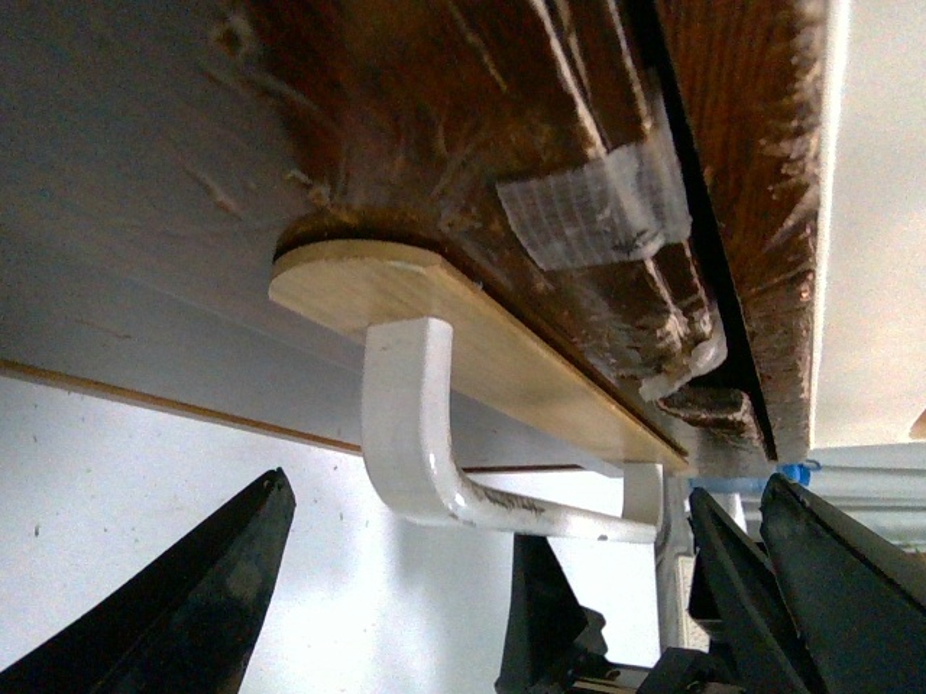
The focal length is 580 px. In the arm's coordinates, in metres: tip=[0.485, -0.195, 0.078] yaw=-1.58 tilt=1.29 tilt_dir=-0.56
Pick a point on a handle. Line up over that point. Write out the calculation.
Handle: pixel (420, 463)
Where the gripper would land: (23, 524)
Gap right in the image: about -0.026 m (measured parallel to the ground, though from here the point appears right of the landing spot)
Gap up in the image: about -0.003 m
Image right, in the arm's axes = (cos(yaw), sin(yaw)) = (cos(-1.58), sin(-1.58)) = (-0.009, -1.000)
Image up, in the arm's axes = (-sin(yaw), cos(yaw)) = (1.000, -0.009)
Move = gap right * image right + gap up * image up = -0.026 * (-0.009, -1.000) + (-0.003) * (1.000, -0.009) = (-0.003, 0.026) m
New position = tip + move = (0.485, -0.195) + (-0.003, 0.026) = (0.482, -0.169) m
Distance to move = sqrt((-0.003)^2 + 0.026^2) = 0.026 m
Lined up already (within 0.02 m)? 0.026 >= 0.02, so no
